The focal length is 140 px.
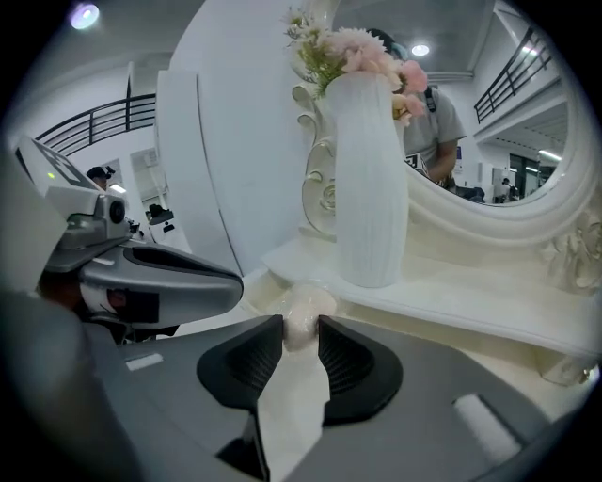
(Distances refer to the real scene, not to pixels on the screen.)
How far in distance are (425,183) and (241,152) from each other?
574 millimetres

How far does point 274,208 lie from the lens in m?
0.453

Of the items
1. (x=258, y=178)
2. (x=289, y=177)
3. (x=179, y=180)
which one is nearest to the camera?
(x=289, y=177)

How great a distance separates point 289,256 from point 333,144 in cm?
21.9

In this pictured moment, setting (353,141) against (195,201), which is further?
(195,201)

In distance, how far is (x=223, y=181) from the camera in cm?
65.4

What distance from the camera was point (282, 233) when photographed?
470 mm

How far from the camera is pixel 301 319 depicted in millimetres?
106

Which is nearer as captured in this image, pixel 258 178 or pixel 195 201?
pixel 258 178

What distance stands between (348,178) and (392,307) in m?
0.151

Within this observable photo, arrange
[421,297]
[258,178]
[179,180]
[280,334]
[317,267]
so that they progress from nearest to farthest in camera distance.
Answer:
1. [280,334]
2. [421,297]
3. [317,267]
4. [258,178]
5. [179,180]

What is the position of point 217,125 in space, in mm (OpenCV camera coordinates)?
(-399, -573, 502)

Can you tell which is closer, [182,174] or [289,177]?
[289,177]

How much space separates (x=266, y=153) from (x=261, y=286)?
0.381m

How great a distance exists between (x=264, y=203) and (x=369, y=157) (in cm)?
41.9

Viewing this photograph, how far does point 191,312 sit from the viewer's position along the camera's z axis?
6.9 centimetres

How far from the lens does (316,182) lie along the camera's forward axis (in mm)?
268

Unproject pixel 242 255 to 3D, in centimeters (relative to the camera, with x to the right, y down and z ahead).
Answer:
(-36.3, 6.4, 83.6)

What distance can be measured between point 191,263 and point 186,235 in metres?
0.837

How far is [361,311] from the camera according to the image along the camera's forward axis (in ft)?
0.773

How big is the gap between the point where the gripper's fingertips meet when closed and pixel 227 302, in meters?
0.050

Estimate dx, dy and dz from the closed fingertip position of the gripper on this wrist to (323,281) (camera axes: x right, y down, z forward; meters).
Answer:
(0.038, -0.002, 0.089)

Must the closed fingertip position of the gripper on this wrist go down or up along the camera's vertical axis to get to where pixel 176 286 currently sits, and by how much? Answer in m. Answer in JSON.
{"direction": "up", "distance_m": 0.031}

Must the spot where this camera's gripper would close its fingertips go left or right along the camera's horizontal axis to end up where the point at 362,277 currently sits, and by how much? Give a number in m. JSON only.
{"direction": "right", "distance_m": 0.082}

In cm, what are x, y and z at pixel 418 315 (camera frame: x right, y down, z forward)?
(12.8, 7.7, 12.0)

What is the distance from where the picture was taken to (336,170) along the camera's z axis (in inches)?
6.00

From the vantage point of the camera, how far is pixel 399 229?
5.18 inches
